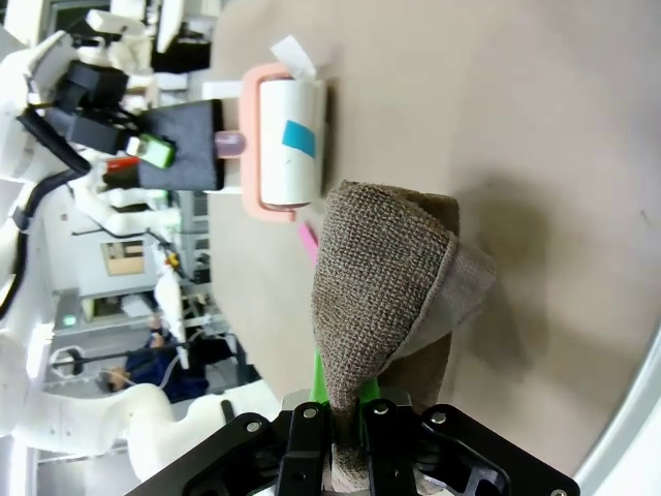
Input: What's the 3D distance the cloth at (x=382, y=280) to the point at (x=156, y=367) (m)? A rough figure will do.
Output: 2.65 m
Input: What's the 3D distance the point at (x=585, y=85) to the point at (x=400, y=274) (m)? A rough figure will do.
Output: 0.13 m
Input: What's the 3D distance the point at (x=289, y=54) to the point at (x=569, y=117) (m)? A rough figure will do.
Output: 0.21 m
